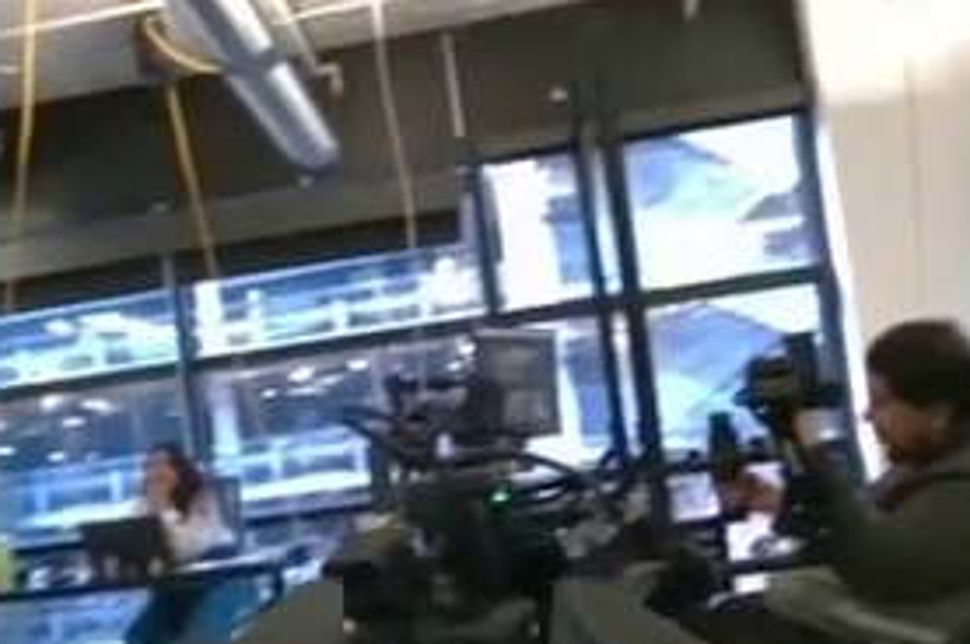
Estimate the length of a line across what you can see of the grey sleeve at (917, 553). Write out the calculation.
True size ~ 18.6 cm
Edges: (915, 601), (921, 489)
Apparent size = sqrt((921 - 915)**2 + (601 - 489)**2) = 112 px
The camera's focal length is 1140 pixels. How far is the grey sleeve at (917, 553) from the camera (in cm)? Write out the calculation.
Depth = focal length * true size / apparent size = 1140 * 18.6 / 112 = 189.3 cm
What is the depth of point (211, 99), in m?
4.44
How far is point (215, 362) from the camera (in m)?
4.42
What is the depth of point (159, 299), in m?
4.45
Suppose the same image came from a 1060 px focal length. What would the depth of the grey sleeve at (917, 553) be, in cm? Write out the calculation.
Depth = focal length * true size / apparent size = 1060 * 18.6 / 112 = 176.0 cm
